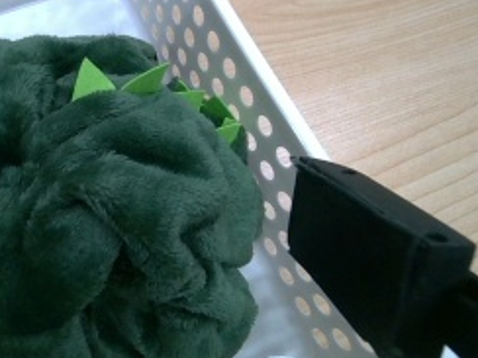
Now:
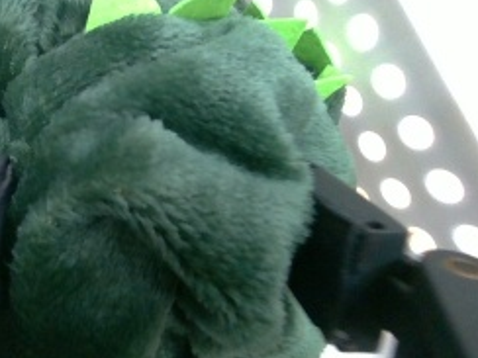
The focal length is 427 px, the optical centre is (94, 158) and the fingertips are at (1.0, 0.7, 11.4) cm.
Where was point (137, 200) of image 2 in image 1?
[91, 188]
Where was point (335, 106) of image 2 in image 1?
[242, 145]
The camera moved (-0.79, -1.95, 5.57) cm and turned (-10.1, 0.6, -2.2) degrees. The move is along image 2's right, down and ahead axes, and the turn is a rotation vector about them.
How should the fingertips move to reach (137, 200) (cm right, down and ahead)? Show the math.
In image 1: (91, 188)
Lens distortion: small
Without the rotation = (91, 188) rotated by (10.1, -0.6, 2.2) degrees = (87, 112)
Disparity in y = 112 − 200 = -88 px
Pixels from centre = 112 − 158 = -46 px
Depth = (focal length × move down − pixels from centre × move ahead) / disparity = (427 × (-1.95) − (-46) × 5.57) / (-88) = (-832.65 − (-256.22)) / (-88) = -576.43 / (-88) = 6.6 cm
Right of the camera = (x − centre x) × depth / focal length = (137 − 94) × 6.6 / 427 = 0.7 cm
Down from the camera = (y − centre y) × depth / focal length = (200 − 158) × 6.6 / 427 = 0.6 cm
From the fingertips = (right, down, depth) − fingertips = (0.7, 0.6, 6.6) − (1.0, 0.7, 11.4) = (-0.3, -0.1, -4.8) cm
Would closing now pinch that exact spot? maybe
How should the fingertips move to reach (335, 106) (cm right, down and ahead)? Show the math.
In image 1: (242, 145)
Lens distortion: small
Without the rotation = (242, 145) rotated by (10.1, -0.6, 2.2) degrees = (242, 74)
Disparity in x = 242 − 335 = -93 px
Pixels from centre = 242 − 94 = 148 px
Depth = (focal length × move right − pixels from centre × move ahead) / disparity = (427 × (-0.79) − 148 × 5.57) / (-93) = (-337.33 − 824.36) / (-93) = -1161.69 / (-93) = 12.5 cm
Right of the camera = (x − centre x) × depth / focal length = (335 − 94) × 12.5 / 427 = 7.1 cm
Down from the camera = (y − centre y) × depth / focal length = (106 − 158) × 12.5 / 427 = -1.5 cm
From the fingertips = (right, down, depth) − fingertips = (7.1, -1.5, 12.5) − (1.0, 0.7, 11.4) = (6.1, -2.2, 1.1) cm
Would closing now pinch that exact spot? no
